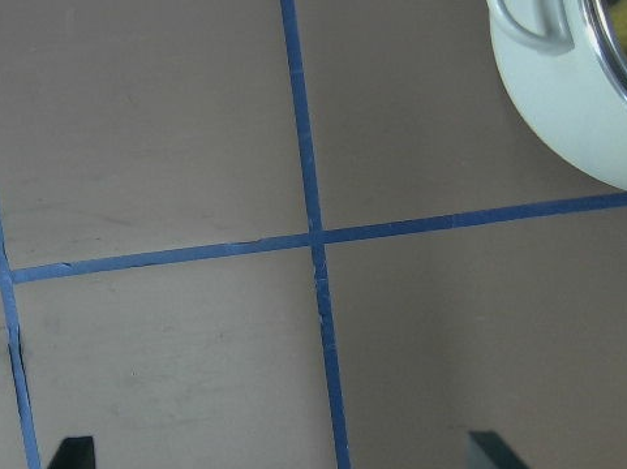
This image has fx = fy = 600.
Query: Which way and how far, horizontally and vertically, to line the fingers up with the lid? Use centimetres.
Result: right 16.3, up 15.0
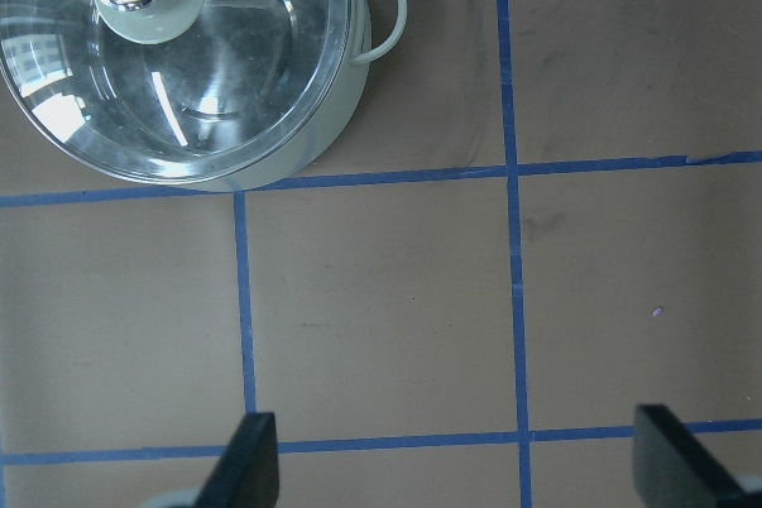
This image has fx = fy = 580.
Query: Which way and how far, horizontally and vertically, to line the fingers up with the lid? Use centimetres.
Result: left 15.2, up 14.5
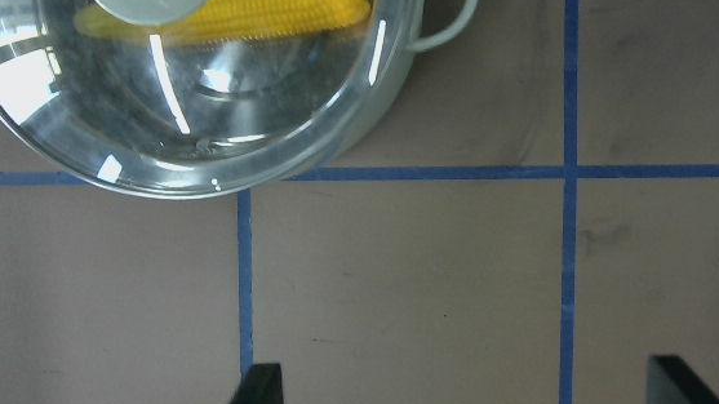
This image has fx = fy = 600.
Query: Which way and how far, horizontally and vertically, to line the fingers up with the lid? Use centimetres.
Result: left 16.2, up 9.6
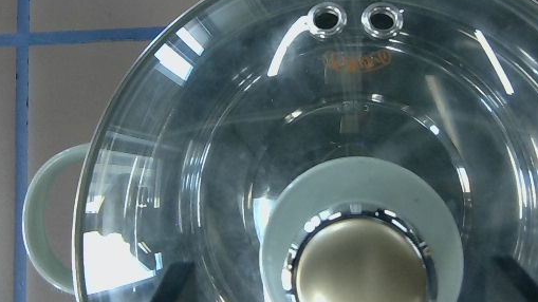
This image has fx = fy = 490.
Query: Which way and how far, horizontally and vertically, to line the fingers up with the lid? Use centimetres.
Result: left 0.1, up 3.3
